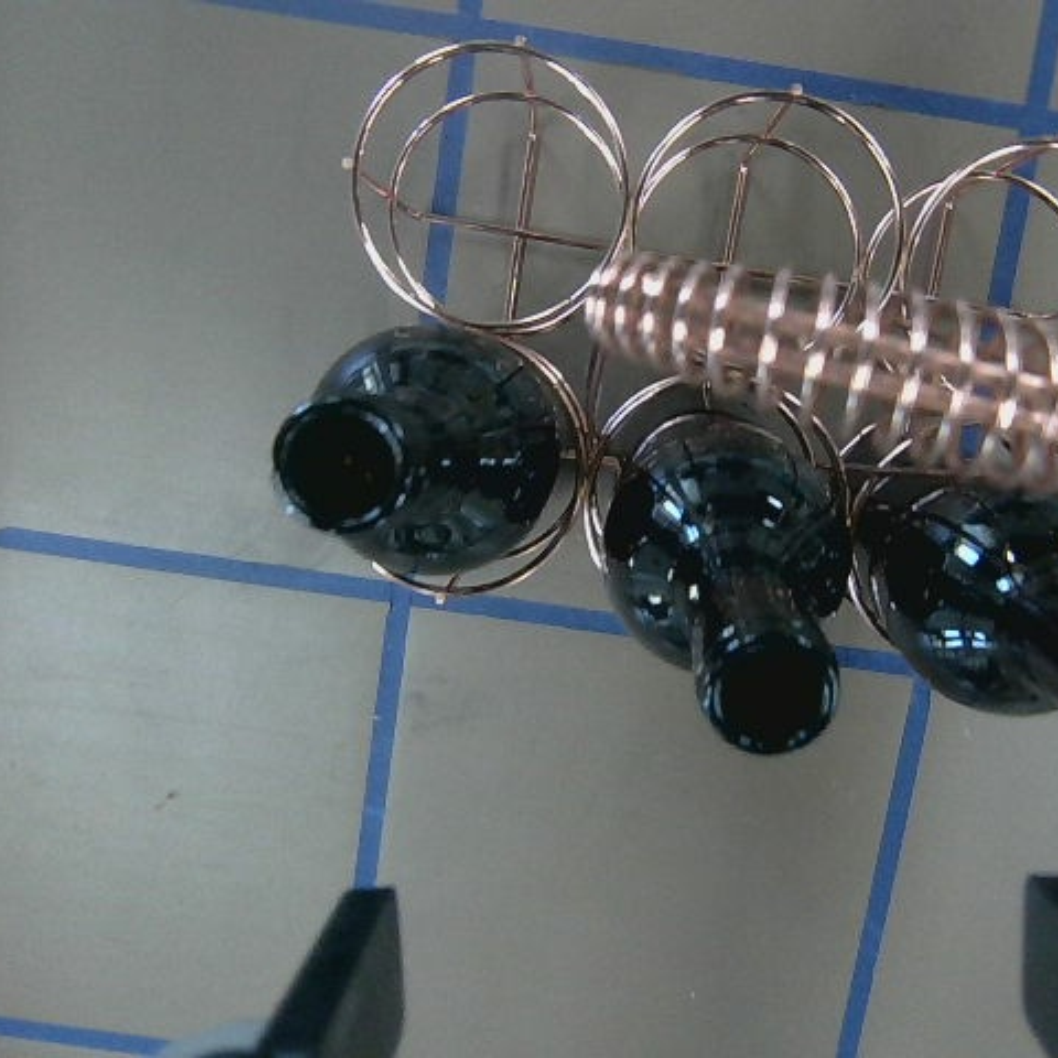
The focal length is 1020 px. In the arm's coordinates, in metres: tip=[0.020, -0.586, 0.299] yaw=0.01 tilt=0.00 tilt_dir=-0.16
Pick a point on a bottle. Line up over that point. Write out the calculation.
Bottle: at (724, 530)
Spot straight below the gripper: (655, 598)
Error right in the picture ≈ 0.012 m
Error up in the picture ≈ 0.049 m
Picture right, in the arm's axes = (cos(yaw), sin(yaw)) = (cos(0.01), sin(0.01)) = (1.000, 0.010)
Picture up, in the arm's axes = (-sin(yaw), cos(yaw)) = (-0.010, 1.000)
Move = error right × picture right + error up × picture up = 0.012 × (1.000, 0.010) + 0.049 × (-0.010, 1.000) = (0.012, 0.049) m
Goal = tip + move = (0.020, -0.586) + (0.012, 0.049) = (0.032, -0.537) m
Length of the move = √(0.012² + 0.049²) = 0.050 m
Lined up to begin with (within 0.02 m)? 0.050 ≥ 0.02, so no
